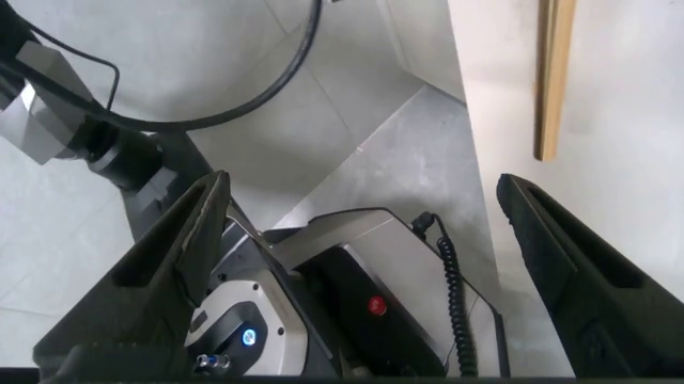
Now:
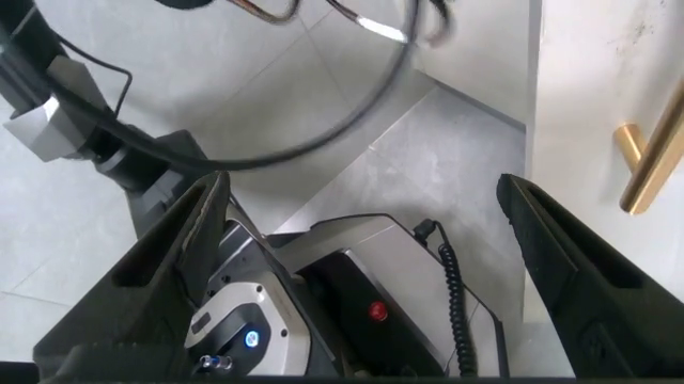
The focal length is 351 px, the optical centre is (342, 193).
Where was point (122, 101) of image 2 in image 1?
[113, 99]
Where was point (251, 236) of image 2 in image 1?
[247, 233]
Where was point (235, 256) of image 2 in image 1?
[231, 254]
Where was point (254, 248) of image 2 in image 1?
[250, 245]
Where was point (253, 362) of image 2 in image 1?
[251, 361]
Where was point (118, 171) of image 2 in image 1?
[111, 169]
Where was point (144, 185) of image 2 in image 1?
[139, 183]
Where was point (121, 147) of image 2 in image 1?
[114, 144]
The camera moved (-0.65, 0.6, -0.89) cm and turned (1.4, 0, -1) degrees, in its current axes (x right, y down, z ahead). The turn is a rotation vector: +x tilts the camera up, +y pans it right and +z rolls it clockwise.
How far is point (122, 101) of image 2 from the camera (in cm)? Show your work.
Same point in image 1: (113, 99)
Lens distortion: small
Corrected for the turn = (113, 99) rotated by (-1.4, 0, 1) degrees = (116, 104)
Disparity in x = 116 - 122 = -6 px, too small to triangulate
Estimated depth ~ 70.0 cm
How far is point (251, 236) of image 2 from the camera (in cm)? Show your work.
Same point in image 1: (247, 233)
Lens distortion: small
Corrected for the turn = (247, 233) rotated by (-1.4, 0, 1) degrees = (246, 240)
Disparity in x = 246 - 251 = -5 px, too small to triangulate
Estimated depth ~ 51.7 cm
